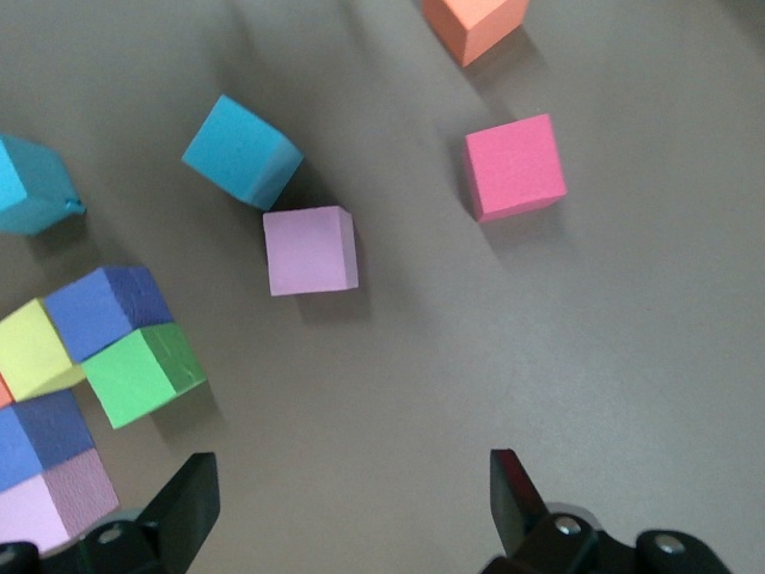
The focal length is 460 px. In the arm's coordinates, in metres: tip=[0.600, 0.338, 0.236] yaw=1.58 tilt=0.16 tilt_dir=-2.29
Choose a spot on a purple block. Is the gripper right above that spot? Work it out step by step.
Purple block: at (308, 242)
Going straight down, the gripper lands at: (403, 354)
Gap right in the picture ~ -0.066 m
Gap up in the picture ~ 0.094 m
Picture right, in the arm's axes = (cos(yaw), sin(yaw)) = (cos(1.58), sin(1.58)) = (-0.009, 1.000)
Picture up, in the arm's axes = (-sin(yaw), cos(yaw)) = (-1.000, -0.009)
Move = gap right * picture right + gap up * picture up = -0.066 * (-0.009, 1.000) + 0.094 * (-1.000, -0.009) = (-0.093, -0.067) m
Goal = tip + move = (0.600, 0.338) + (-0.093, -0.067) = (0.507, 0.271) m
Distance to move = sqrt((-0.093)**2 + (-0.067)**2) = 0.115 m
Lined up (within 0.02 m)? 0.115 >= 0.02, so no
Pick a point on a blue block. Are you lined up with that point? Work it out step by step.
Blue block: at (240, 152)
Going straight down, the gripper lands at: (403, 354)
Gap right in the picture ~ -0.119 m
Gap up in the picture ~ 0.163 m
Picture right, in the arm's axes = (cos(yaw), sin(yaw)) = (cos(1.58), sin(1.58)) = (-0.009, 1.000)
Picture up, in the arm's axes = (-sin(yaw), cos(yaw)) = (-1.000, -0.009)
Move = gap right * picture right + gap up * picture up = -0.119 * (-0.009, 1.000) + 0.163 * (-1.000, -0.009) = (-0.162, -0.120) m
Goal = tip + move = (0.600, 0.338) + (-0.162, -0.120) = (0.438, 0.218) m
Distance to move = sqrt((-0.162)**2 + (-0.120)**2) = 0.202 m
Lined up (within 0.02 m)? 0.202 >= 0.02, so no
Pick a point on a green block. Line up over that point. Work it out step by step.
Green block: at (150, 367)
Going straight down, the gripper lands at: (403, 354)
Gap right in the picture ~ -0.199 m
Gap up in the picture ~ -0.003 m
Picture right, in the arm's axes = (cos(yaw), sin(yaw)) = (cos(1.58), sin(1.58)) = (-0.009, 1.000)
Picture up, in the arm's axes = (-sin(yaw), cos(yaw)) = (-1.000, -0.009)
Move = gap right * picture right + gap up * picture up = -0.199 * (-0.009, 1.000) + (-0.003) * (-1.000, -0.009) = (0.005, -0.199) m
Goal = tip + move = (0.600, 0.338) + (0.005, -0.199) = (0.605, 0.139) m
Distance to move = sqrt(0.005**2 + (-0.199)**2) = 0.199 m
Lined up before moving (within 0.02 m)? 0.199 >= 0.02, so no
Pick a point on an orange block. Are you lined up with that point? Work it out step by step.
Orange block: at (469, 24)
Going straight down, the gripper lands at: (403, 354)
Gap right in the picture ~ 0.054 m
Gap up in the picture ~ 0.247 m
Picture right, in the arm's axes = (cos(yaw), sin(yaw)) = (cos(1.58), sin(1.58)) = (-0.009, 1.000)
Picture up, in the arm's axes = (-sin(yaw), cos(yaw)) = (-1.000, -0.009)
Move = gap right * picture right + gap up * picture up = 0.054 * (-0.009, 1.000) + 0.247 * (-1.000, -0.009) = (-0.247, 0.052) m
Goal = tip + move = (0.600, 0.338) + (-0.247, 0.052) = (0.353, 0.390) m
Distance to move = sqrt((-0.247)**2 + 0.052**2) = 0.252 m
Lined up (within 0.02 m)? 0.252 >= 0.02, so no
